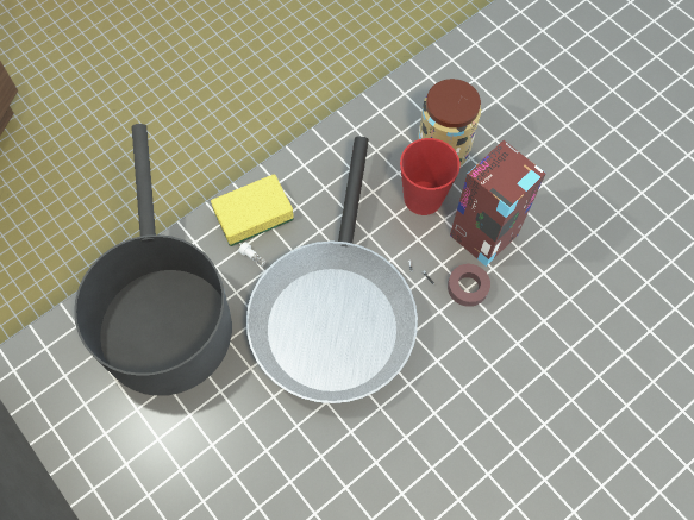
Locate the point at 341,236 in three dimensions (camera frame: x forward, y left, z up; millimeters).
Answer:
(1218, 9, 35)

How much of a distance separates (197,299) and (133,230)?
2.985ft

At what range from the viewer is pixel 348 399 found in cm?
112.1

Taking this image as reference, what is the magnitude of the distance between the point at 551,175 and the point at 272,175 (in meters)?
0.437

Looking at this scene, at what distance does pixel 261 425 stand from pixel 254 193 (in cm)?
34.7

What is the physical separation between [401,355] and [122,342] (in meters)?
0.402

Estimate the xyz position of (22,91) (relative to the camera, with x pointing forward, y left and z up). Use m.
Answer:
(2.229, 0.885, 0.461)

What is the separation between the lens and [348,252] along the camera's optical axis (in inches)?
48.03

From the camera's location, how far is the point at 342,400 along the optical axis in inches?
44.06

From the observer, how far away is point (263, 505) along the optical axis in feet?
3.631

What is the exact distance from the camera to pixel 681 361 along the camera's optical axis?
119.3cm

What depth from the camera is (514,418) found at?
1.158 meters

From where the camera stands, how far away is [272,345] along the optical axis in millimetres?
1191

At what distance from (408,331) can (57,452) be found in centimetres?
51.3

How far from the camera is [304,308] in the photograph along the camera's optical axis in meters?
1.215

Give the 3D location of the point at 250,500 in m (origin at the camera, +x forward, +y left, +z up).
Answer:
(1.109, 0.129, -0.321)

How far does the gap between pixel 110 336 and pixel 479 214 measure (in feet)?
1.818

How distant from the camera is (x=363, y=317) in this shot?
121.0 centimetres
